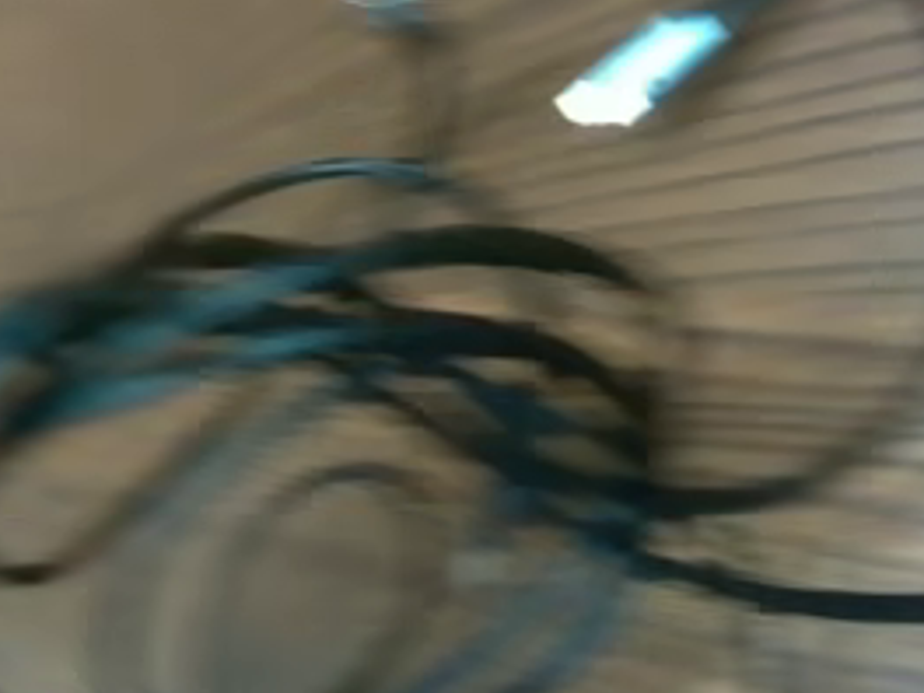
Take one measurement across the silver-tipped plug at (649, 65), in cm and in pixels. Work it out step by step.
Physical size ≈ 3.9 cm
Endpoints: (578, 123), (712, 15)
Apparent size = √((712 - 578)² + (123 - 15)²) = 172 px
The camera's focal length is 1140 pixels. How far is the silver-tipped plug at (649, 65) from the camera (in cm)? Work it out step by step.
Depth = focal length × physical size / apparent size = 1140 × 3.9 / 172 = 25.8 cm
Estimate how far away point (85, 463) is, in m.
0.441
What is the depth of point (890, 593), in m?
0.223
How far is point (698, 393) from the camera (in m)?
0.254
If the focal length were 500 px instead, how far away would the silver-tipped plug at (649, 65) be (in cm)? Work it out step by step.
Depth = focal length × physical size / apparent size = 500 × 3.9 / 172 = 11.3 cm
